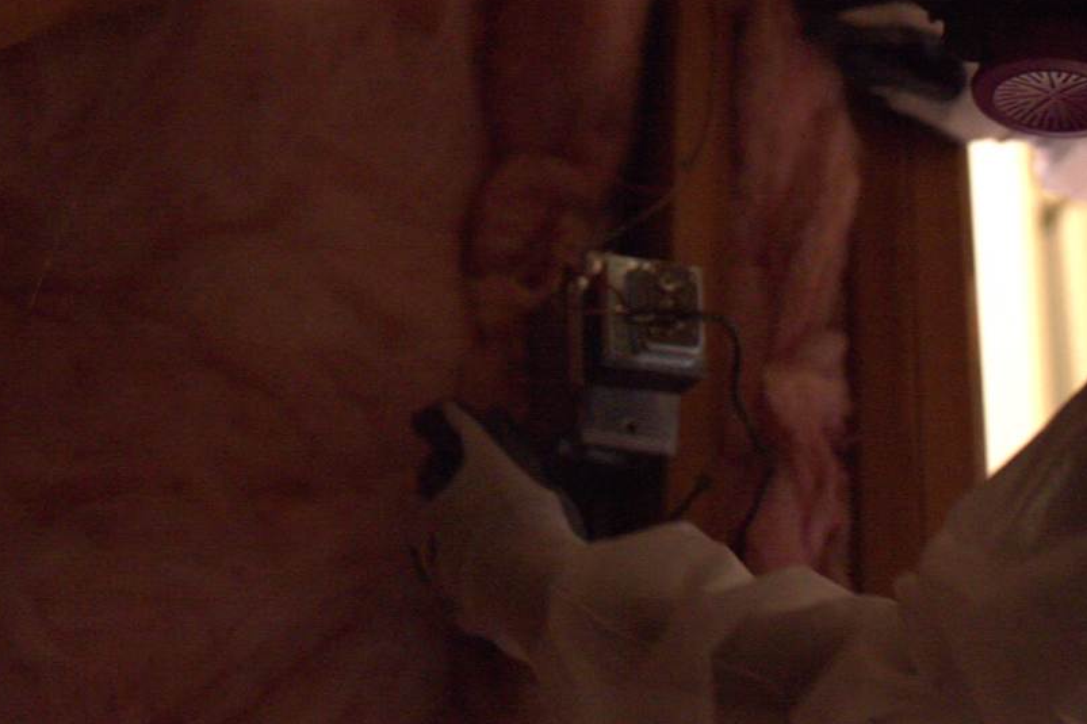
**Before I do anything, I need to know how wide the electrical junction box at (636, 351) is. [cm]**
Best guess: 7.5 cm.

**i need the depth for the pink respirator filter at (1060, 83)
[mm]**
Its depth is about 1050 mm.

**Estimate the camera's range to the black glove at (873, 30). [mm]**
Roughly 1281 mm.

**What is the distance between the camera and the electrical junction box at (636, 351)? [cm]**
It's about 112.0 cm away.

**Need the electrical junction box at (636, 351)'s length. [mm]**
Estimated 107 mm.

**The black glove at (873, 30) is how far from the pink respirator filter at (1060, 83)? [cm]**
About 24.7 cm.

